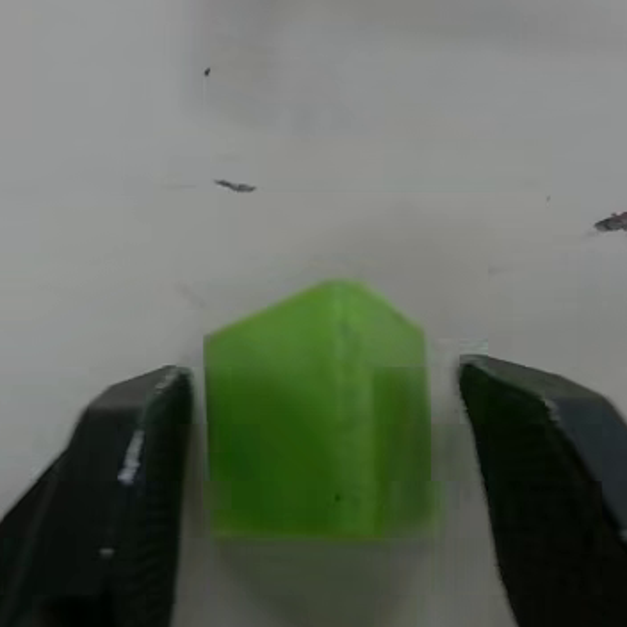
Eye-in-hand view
1. Quick check: width of the lime-green block at (317, 396)?
A) 11.1 centimeters
B) 5.8 centimeters
C) 3.1 centimeters
C
2. Say the depth of the lime-green block at (317, 396).
A) 5.9 centimeters
B) 12.7 centimeters
C) 8.6 centimeters
C
